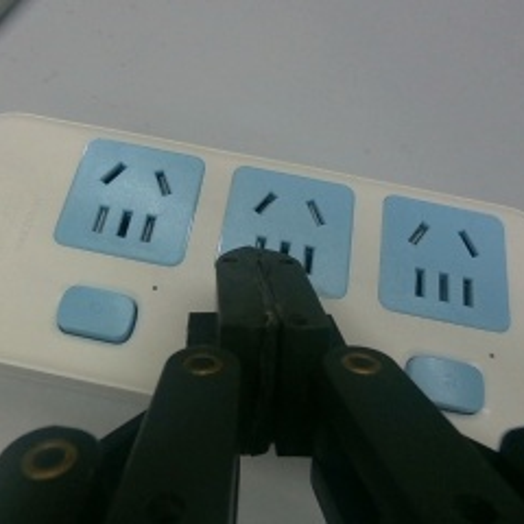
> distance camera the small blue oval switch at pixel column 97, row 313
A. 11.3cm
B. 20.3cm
A
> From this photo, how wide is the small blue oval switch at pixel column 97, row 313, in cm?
1.1cm
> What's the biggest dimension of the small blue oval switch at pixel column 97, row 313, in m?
0.018m
